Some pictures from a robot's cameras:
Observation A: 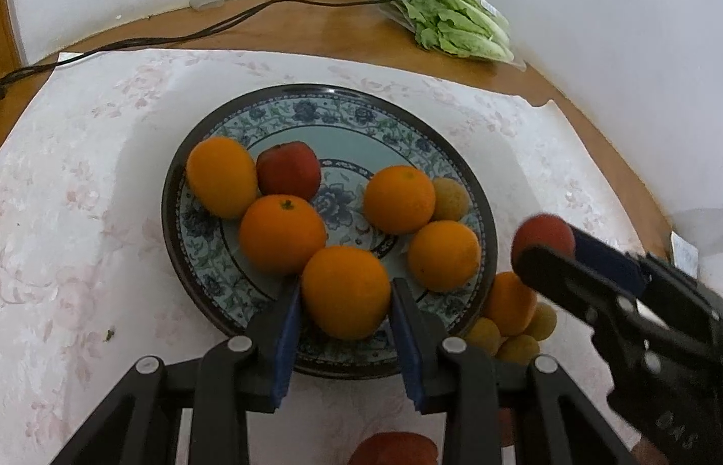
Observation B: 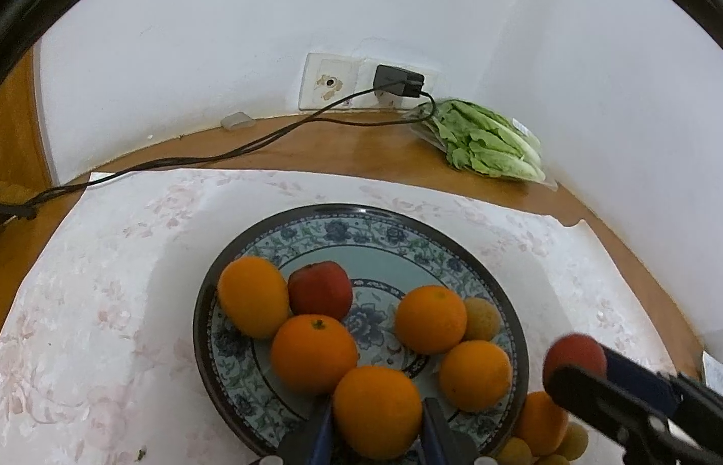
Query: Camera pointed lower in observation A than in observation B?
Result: yes
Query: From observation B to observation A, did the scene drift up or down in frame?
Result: up
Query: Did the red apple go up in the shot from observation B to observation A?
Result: yes
